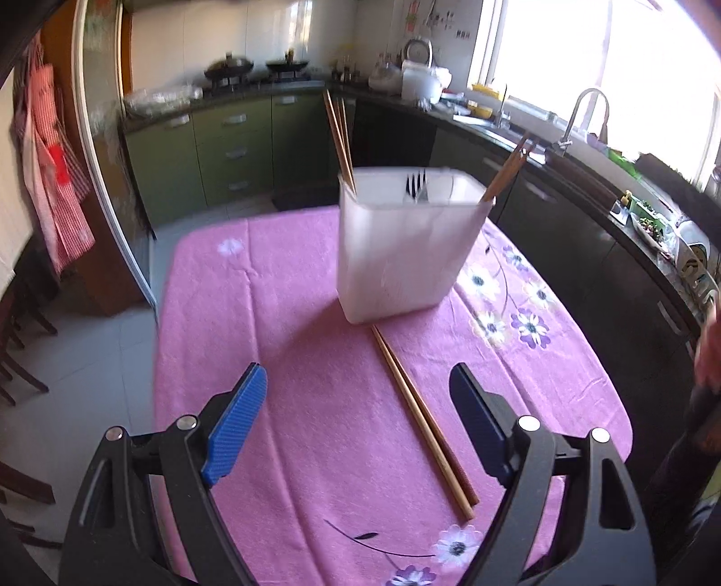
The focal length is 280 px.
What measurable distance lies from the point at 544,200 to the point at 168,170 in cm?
180.2

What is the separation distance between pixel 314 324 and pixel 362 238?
0.132m

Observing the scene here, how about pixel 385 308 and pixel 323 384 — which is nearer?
pixel 323 384

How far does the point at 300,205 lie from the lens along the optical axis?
5.740 feet

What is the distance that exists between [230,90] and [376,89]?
872 millimetres

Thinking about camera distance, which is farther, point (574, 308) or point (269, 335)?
point (574, 308)

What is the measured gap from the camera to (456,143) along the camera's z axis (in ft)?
2.989

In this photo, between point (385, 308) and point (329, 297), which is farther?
point (329, 297)

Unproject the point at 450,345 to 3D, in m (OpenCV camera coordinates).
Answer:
(0.110, 0.058, 0.310)

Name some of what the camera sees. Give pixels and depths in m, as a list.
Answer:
- white plastic utensil holder (401,248): 0.241 m
- dark fork (417,186): 0.263 m
- pink flowered tablecloth (280,343): 0.290 m

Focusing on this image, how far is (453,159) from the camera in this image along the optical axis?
96.3 centimetres

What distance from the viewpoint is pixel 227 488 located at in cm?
18.2

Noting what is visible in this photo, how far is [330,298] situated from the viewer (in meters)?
0.338

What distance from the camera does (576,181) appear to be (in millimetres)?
627

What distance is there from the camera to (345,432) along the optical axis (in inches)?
9.24

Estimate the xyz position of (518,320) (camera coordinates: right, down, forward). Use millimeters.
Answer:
(229, 34, 346)

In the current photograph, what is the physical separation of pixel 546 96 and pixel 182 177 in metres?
2.114

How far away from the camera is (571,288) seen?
2.397 ft
